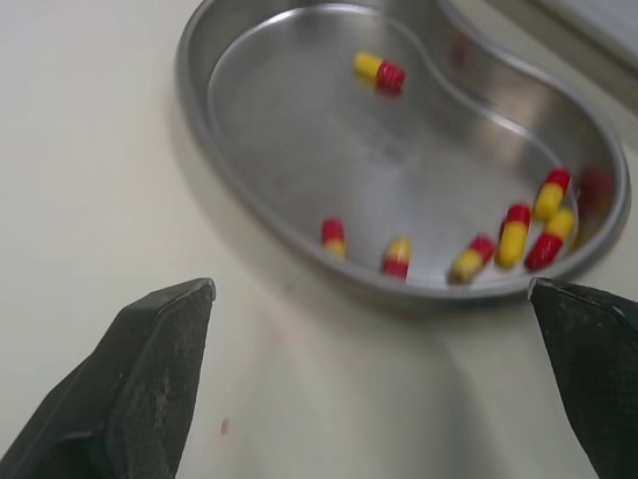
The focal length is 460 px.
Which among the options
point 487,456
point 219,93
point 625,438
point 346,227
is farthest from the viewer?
point 219,93

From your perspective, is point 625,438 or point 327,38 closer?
point 625,438

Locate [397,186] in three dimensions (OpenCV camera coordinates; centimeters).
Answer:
(2.8, -1.9, 16.1)

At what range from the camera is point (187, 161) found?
0.174 m

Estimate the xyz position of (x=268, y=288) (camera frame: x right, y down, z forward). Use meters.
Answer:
(-0.016, 0.015, 0.144)

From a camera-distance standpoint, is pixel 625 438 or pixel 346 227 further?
pixel 346 227

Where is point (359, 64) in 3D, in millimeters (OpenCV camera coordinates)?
(17, -74, 193)

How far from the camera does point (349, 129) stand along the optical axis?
0.176 m

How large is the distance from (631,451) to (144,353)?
7.4 centimetres

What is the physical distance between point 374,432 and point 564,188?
0.345 ft

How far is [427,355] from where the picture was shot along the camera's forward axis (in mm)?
131

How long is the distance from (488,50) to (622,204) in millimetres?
74

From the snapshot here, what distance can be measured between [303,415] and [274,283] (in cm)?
4.1

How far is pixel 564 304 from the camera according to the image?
0.285ft

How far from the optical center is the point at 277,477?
11.5 cm

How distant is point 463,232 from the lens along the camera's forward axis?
149mm

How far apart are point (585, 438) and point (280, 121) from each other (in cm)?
14.4

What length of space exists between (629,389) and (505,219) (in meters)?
0.092

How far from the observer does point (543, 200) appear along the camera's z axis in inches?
6.01

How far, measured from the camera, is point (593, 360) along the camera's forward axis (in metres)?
0.076

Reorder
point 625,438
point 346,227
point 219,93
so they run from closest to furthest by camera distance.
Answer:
point 625,438
point 346,227
point 219,93

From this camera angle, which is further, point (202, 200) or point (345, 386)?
point (202, 200)

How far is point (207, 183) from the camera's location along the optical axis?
0.552 ft
